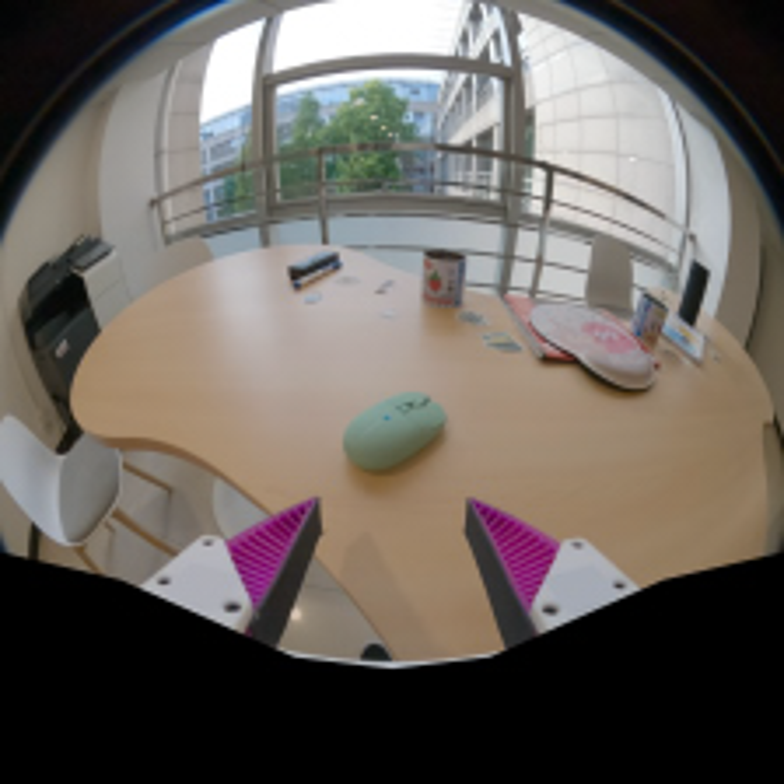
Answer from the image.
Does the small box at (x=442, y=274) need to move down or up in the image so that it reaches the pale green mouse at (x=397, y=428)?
down
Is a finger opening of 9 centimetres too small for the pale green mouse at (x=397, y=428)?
no
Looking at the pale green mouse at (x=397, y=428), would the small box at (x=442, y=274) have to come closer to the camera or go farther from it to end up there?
closer
